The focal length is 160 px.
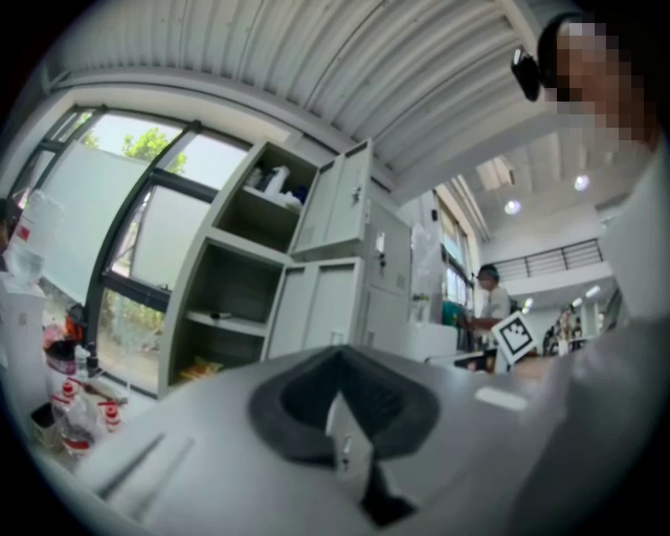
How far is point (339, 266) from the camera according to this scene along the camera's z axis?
350 mm

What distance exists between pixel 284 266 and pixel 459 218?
18.986 ft

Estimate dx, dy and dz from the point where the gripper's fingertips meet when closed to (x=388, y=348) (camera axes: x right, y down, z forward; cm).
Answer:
(22.3, 29.4, 52.2)

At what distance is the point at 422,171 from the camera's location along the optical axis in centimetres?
131.6

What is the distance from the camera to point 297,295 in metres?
0.398

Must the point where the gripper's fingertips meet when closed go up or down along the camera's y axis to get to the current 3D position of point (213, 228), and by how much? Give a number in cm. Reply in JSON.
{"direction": "up", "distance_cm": 16.6}

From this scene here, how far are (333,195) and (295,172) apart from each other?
1.065 feet

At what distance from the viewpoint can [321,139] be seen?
3.978 feet

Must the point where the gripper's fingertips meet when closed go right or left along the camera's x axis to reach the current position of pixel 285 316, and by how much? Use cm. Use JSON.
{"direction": "left", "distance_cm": 14.4}

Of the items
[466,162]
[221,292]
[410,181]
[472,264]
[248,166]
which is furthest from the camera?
[472,264]

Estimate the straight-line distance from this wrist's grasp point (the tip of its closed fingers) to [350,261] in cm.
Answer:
22.9

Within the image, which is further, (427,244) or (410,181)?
(410,181)

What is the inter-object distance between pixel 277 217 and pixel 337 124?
134.8 centimetres

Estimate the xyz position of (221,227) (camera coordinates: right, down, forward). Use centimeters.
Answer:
(-39.6, -14.3, 46.6)

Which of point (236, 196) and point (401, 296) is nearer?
point (236, 196)

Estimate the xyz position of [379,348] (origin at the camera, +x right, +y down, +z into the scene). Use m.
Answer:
(0.179, 0.328, 0.602)

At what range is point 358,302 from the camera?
29.9 cm

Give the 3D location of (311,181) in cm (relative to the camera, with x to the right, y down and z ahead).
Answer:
(-11.6, -41.3, 68.3)

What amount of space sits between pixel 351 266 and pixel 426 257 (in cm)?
93.8

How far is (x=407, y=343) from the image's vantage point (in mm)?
721

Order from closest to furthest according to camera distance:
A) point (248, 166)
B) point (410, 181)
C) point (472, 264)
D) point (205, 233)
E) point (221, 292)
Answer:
point (205, 233), point (248, 166), point (221, 292), point (410, 181), point (472, 264)

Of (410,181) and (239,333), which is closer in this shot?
(239,333)

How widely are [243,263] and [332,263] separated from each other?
1.855ft

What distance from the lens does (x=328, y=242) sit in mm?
368

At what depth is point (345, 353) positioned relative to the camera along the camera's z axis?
0.329ft

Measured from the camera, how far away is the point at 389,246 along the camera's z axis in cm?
74.9

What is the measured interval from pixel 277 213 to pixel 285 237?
0.710 ft
